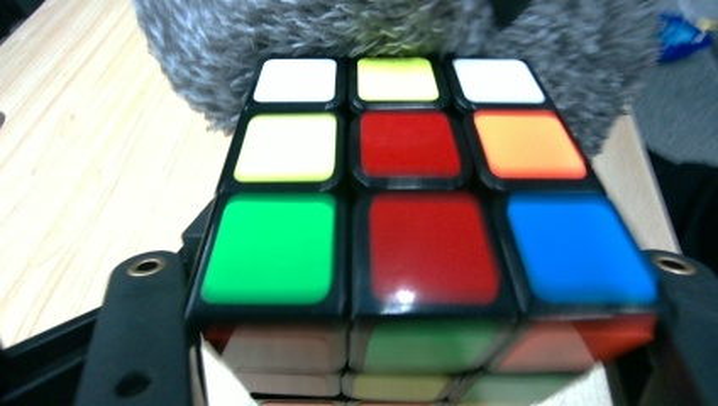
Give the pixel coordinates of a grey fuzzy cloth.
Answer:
[381,32]

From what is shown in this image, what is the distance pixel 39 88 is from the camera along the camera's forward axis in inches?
13.73

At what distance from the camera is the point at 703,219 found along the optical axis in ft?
0.763

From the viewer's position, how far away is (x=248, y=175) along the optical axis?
71 millimetres

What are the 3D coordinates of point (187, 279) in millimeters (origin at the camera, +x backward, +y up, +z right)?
(-72, -15, -34)

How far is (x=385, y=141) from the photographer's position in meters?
0.074

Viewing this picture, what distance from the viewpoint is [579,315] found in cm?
5.2

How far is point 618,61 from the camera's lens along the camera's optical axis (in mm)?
110

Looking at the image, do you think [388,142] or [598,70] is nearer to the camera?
[388,142]

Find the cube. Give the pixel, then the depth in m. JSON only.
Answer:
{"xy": [407, 195], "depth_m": 0.066}

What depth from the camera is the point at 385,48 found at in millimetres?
91

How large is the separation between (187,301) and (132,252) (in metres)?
0.196

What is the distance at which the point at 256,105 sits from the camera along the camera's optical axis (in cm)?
8.1

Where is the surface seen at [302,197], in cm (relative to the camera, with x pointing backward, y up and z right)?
(-6.7, 0.1, -1.0)

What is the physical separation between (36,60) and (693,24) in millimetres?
1600

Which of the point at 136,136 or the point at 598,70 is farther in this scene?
the point at 136,136

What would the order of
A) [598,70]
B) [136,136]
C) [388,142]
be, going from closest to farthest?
1. [388,142]
2. [598,70]
3. [136,136]

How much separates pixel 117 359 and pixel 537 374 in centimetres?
7.1

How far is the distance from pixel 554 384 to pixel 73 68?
46.1 centimetres
